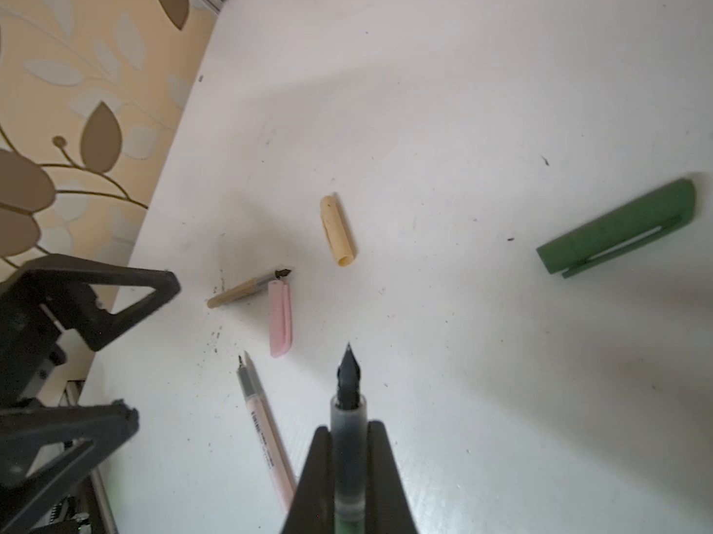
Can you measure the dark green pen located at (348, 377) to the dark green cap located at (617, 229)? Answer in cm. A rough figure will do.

13 cm

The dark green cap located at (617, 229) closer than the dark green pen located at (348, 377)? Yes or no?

no

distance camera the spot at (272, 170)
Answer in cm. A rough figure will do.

34 cm

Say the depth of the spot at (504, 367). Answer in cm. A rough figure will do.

16 cm

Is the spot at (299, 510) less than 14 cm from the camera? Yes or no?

yes

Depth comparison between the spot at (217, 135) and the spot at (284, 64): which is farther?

the spot at (217, 135)

